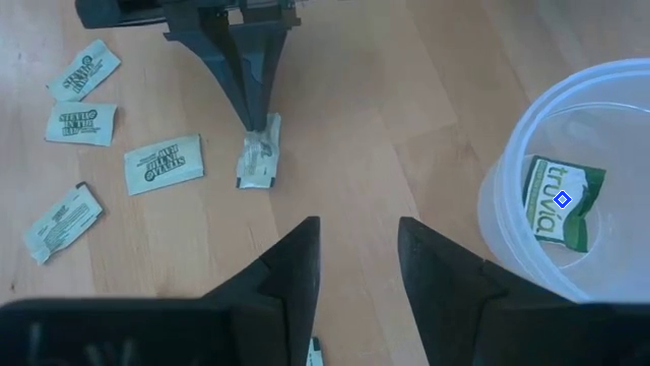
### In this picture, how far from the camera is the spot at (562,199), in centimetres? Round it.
Roughly 20 centimetres from the viewpoint.

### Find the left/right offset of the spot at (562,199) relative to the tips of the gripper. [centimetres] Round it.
About 13 centimetres to the right.

